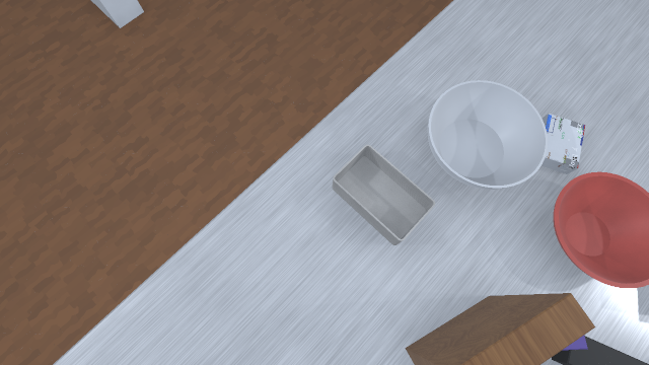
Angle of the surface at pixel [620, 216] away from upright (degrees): 45°
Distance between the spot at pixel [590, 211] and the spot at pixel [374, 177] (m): 0.23 m
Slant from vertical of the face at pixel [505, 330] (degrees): 1°
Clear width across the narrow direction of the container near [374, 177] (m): 0.05 m
